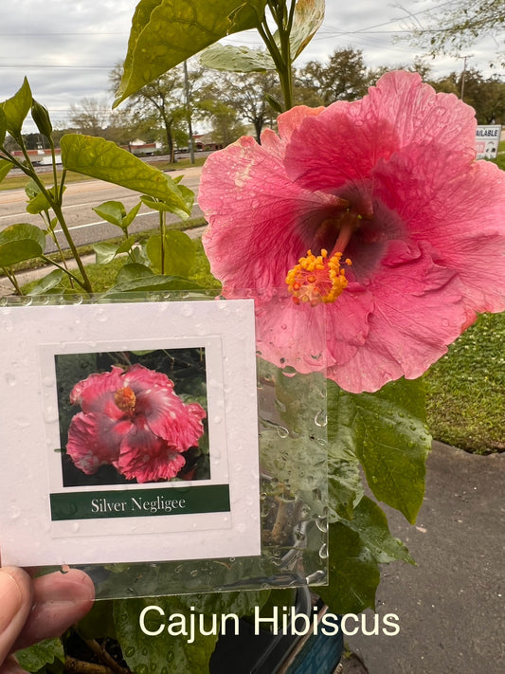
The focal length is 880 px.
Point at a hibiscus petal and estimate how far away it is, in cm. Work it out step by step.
Location: (376, 132)
Edge pixels: (285, 162), (463, 103)
Apparent size = √((463 − 285)² + (162 − 103)²) = 188 px
True size ≈ 7.8 cm
Distance from the camera = focal length × true size ÷ apparent size = 880 × 7.8 ÷ 188 = 36.5 cm
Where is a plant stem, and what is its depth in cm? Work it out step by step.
Location: (72, 246)
Edge pixels: (53, 200), (90, 293)
Apparent size = √((90 − 53)² + (293 − 200)²) = 100 px
True size ≈ 5.4 cm
Distance from the camera = focal length × true size ÷ apparent size = 880 × 5.4 ÷ 100 = 47.5 cm
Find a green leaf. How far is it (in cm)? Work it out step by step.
Location: (385, 440)
Edge pixels: (332, 383), (415, 518)
Apparent size = √((415 − 332)² + (518 − 383)²) = 158 px
True size ≈ 7.7 cm
Distance from the camera = focal length × true size ÷ apparent size = 880 × 7.7 ÷ 158 = 42.9 cm
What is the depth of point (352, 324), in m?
0.39
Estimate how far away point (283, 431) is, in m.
0.38
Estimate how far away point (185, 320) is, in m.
0.36
